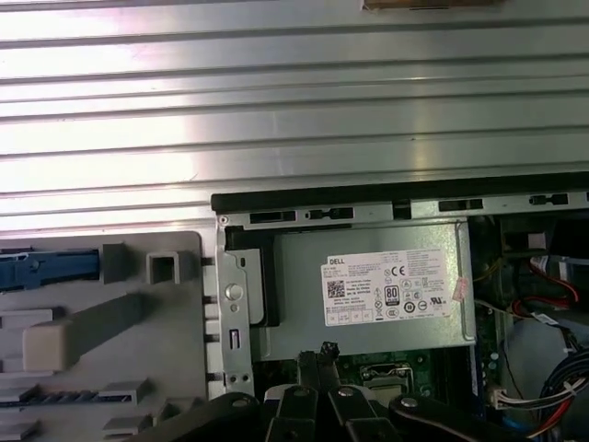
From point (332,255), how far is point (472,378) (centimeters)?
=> It comes to 22.8 centimeters.
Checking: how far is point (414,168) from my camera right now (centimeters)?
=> Its depth is about 38.4 centimeters.
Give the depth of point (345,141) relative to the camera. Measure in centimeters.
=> Maybe 38.3 centimeters.
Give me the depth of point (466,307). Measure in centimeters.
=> Around 22.3 centimeters.
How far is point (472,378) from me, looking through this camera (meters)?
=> 0.342 meters, roughly.
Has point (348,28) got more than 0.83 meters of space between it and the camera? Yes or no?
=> No
